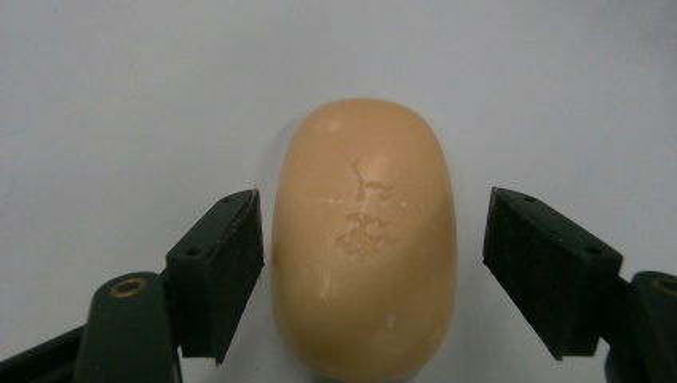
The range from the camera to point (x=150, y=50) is 15 cm.
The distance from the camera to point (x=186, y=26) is 16 cm.
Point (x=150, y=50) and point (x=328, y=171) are 11 cm apart.
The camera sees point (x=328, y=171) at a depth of 11 cm.
